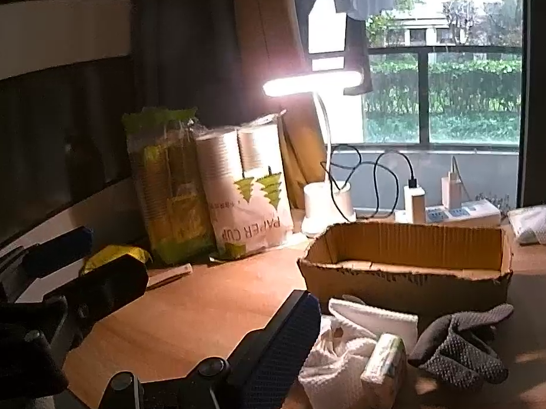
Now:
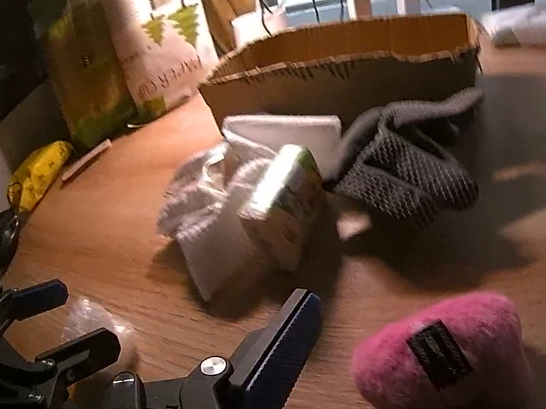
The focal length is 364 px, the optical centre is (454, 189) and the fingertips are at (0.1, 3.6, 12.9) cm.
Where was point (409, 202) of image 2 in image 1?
[467, 378]
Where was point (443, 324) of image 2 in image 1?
out of view
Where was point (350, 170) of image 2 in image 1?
[431, 357]
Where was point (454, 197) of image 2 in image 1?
[494, 376]
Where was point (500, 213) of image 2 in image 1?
[518, 384]
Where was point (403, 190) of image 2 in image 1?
[464, 372]
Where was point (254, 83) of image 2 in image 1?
[348, 274]
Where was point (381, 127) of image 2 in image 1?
[450, 331]
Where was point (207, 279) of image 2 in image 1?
out of view
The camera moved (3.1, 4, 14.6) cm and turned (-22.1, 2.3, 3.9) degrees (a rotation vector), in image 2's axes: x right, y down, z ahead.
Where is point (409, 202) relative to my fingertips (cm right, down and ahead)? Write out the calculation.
Match in image 1: (467, 378)
Lens distortion: too large to triangulate
Estimated depth: about 19.3 cm
Right of the camera = (x - centre x) * depth / focal length = (409 - 454) * 19.3 / 364 = -2.4 cm
Down from the camera = (y - centre y) * depth / focal length = (202 - 189) * 19.3 / 364 = 0.7 cm
Offset = (right, down, depth) - fingertips = (-2.4, 0.7, 19.3) - (0.1, 3.6, 12.9) = (-2.5, -2.9, 6.4) cm
Between the fingers? no
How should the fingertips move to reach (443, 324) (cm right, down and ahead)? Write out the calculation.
Match in image 1: out of view, so can't triangulate
Estimated depth: about 13.4 cm
Right of the camera: about -0.4 cm
Down from the camera: about 5.2 cm
Offset = (right, down, depth) - fingertips = (-0.4, 5.2, 13.4) - (0.1, 3.6, 12.9) = (-0.5, 1.6, 0.5) cm
Between the fingers? maybe
